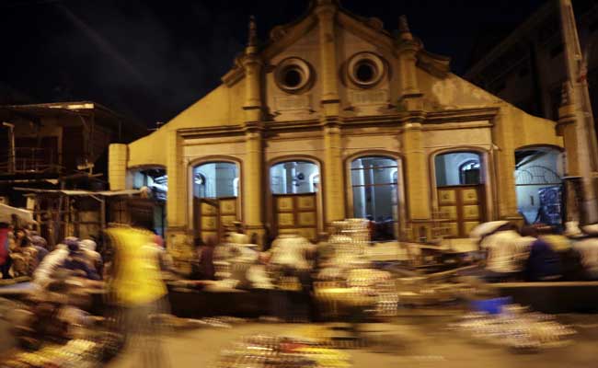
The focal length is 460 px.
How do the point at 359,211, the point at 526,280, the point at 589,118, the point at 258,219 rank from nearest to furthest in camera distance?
1. the point at 526,280
2. the point at 589,118
3. the point at 258,219
4. the point at 359,211

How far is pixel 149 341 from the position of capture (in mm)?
4473

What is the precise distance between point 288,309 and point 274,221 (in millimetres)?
8538

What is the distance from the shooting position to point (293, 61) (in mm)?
17516

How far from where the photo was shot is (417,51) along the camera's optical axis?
1680 centimetres

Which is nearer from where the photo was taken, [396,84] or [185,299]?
[185,299]

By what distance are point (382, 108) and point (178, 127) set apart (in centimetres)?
779

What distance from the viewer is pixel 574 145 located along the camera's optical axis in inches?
615

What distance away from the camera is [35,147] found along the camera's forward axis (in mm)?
21438

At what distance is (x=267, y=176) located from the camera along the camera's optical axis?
17000 mm

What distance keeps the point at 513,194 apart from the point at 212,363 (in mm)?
13047

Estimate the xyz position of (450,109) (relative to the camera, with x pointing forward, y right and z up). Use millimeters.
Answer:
(16375, 5428, 2656)

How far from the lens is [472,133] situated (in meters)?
16.3

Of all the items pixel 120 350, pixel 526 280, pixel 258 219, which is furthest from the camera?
pixel 258 219

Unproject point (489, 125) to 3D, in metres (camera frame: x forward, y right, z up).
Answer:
(16.23, 6.79, 2.08)

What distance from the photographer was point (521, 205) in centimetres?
1878

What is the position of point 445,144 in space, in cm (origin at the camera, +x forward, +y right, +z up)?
(1633, 525, 140)

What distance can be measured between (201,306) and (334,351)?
4.11 m

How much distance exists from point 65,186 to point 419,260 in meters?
15.6

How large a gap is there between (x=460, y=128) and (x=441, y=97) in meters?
1.39

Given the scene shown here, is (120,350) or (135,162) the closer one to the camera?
(120,350)

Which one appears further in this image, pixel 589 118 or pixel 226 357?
pixel 589 118

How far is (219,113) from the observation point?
57.4 feet
